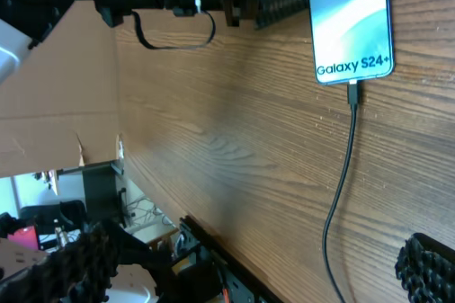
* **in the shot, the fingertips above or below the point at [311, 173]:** below
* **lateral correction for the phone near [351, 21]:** right
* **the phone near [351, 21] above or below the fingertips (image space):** above
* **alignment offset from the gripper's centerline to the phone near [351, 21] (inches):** right: 3.2, then up: 2.3
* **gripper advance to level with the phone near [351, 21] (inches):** 9.0
